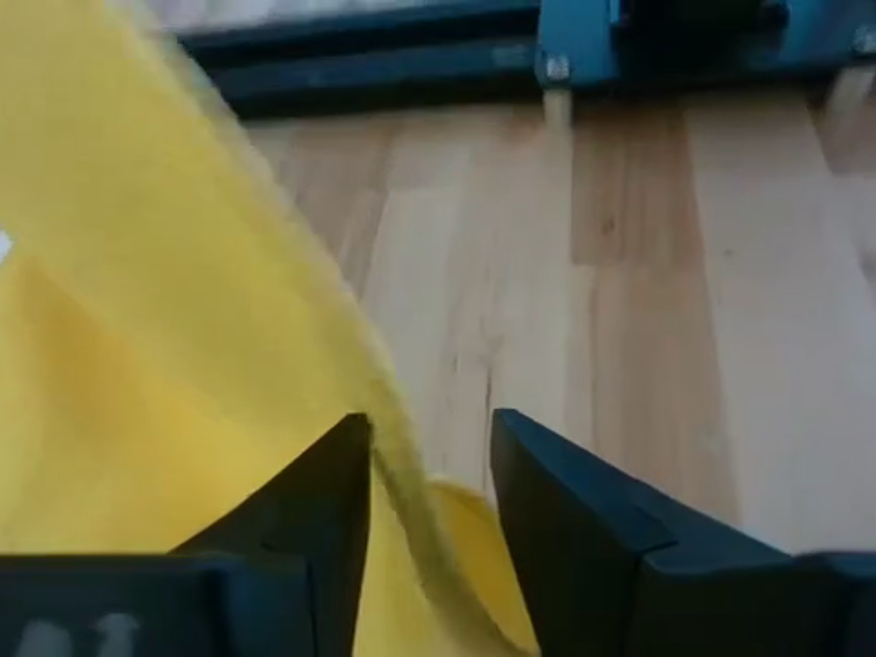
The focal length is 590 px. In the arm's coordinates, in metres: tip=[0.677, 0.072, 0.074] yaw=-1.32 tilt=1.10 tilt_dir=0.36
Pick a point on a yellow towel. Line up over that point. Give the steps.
Yellow towel: at (64, 422)
Where the gripper would land: (462, 563)
Gap right in the picture ≈ -0.125 m
Gap up in the picture ≈ 0.052 m
Picture right, in the arm's axes = (cos(yaw), sin(yaw)) = (cos(-1.32), sin(-1.32)) = (0.248, -0.969)
Picture up, in the arm's axes = (-sin(yaw), cos(yaw)) = (0.969, 0.248)
Move = gap right · picture right + gap up · picture up = -0.125 · (0.248, -0.969) + 0.052 · (0.969, 0.248) = (0.019, 0.134) m
Goal = tip + move = (0.677, 0.072) + (0.019, 0.134) = (0.696, 0.206) m
Length of the move = √(0.019² + 0.134²) = 0.135 m
Lined up to begin with (within 0.02 m)? 0.135 ≥ 0.02, so no
